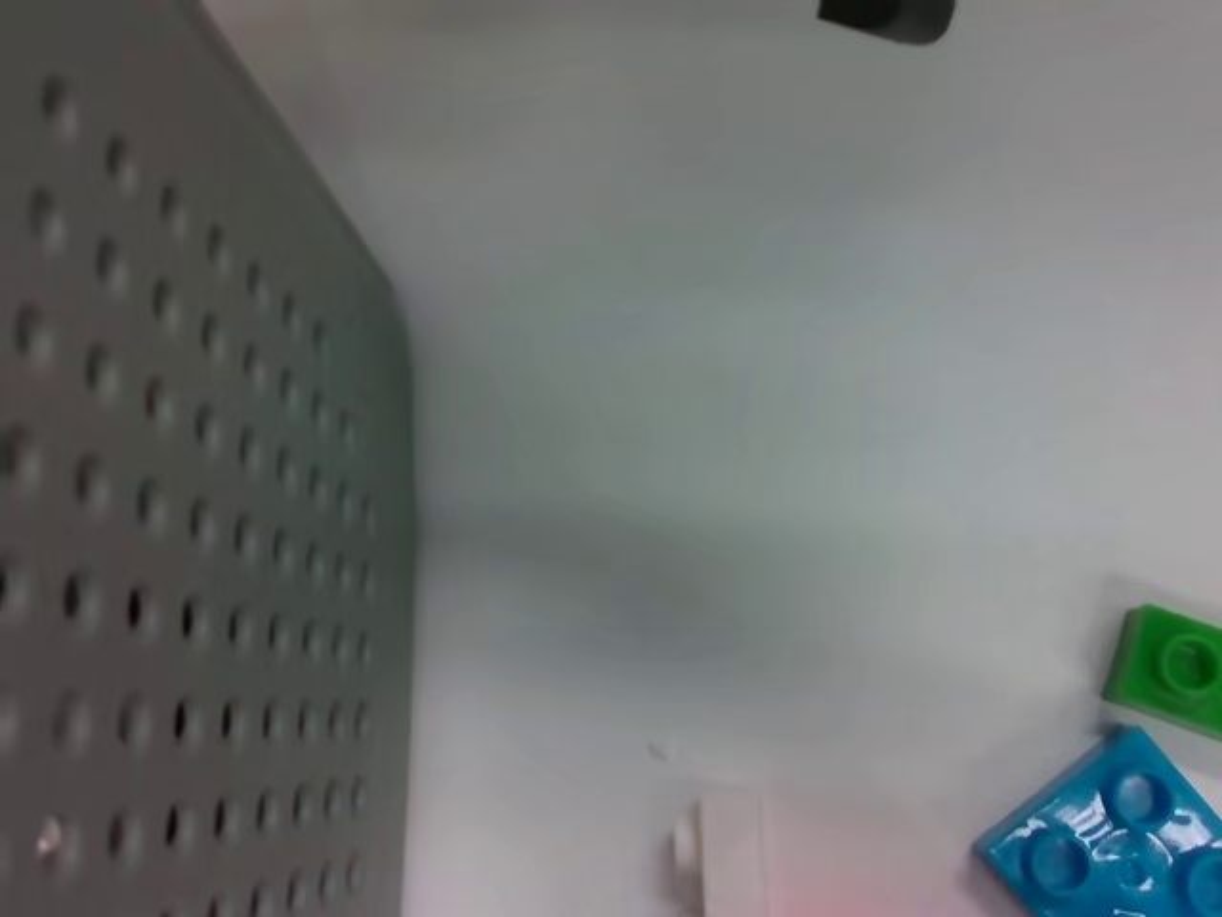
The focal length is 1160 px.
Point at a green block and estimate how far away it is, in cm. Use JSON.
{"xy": [1165, 677], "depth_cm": 17.8}
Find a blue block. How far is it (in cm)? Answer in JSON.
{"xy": [1117, 839], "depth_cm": 17.5}
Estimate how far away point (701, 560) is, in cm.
20.2
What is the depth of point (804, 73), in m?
0.218
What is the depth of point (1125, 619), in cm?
19.0
